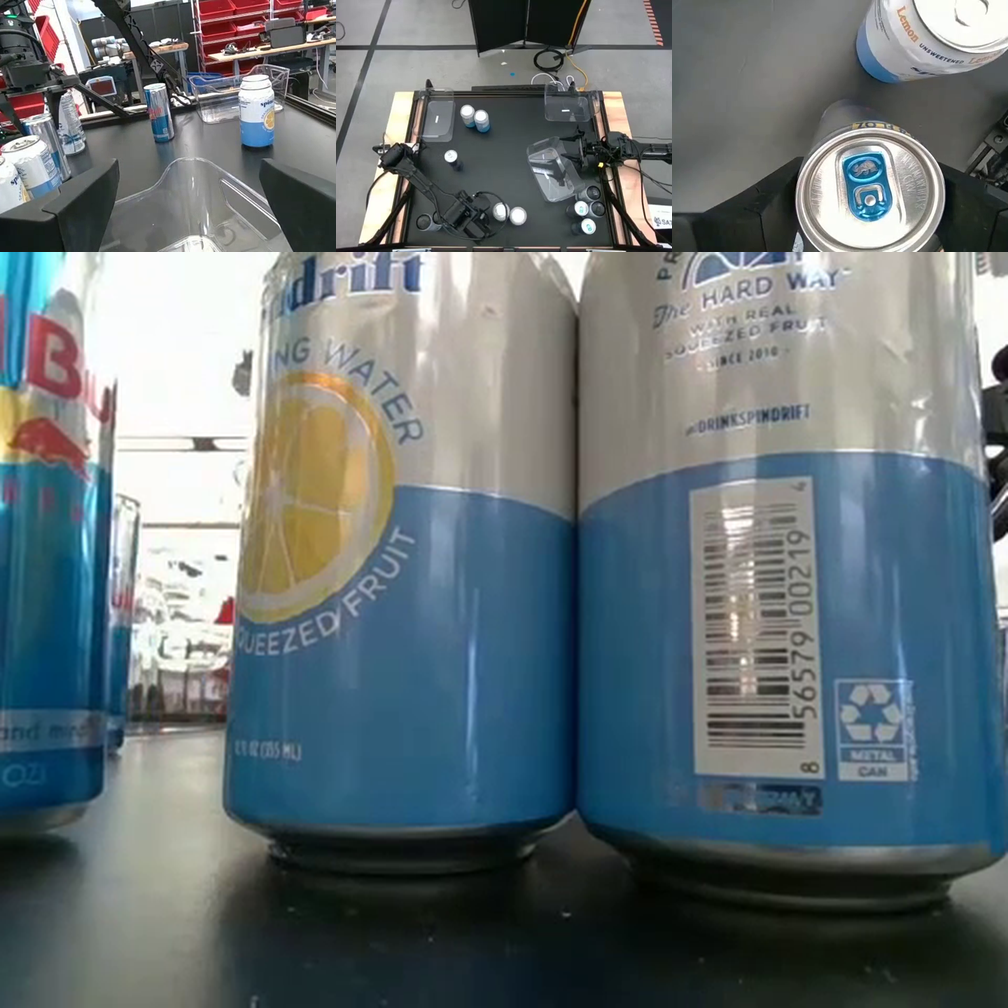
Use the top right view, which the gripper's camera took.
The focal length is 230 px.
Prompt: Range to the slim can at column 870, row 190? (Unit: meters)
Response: 0.08m

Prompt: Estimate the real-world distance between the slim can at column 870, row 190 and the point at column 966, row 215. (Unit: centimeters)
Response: 3cm

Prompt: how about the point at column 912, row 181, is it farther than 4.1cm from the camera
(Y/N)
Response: Y

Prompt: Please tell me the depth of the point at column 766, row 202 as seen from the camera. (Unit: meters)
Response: 0.06m

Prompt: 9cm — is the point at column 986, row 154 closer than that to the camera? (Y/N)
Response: N

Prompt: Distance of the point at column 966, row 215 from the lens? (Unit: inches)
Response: 3in

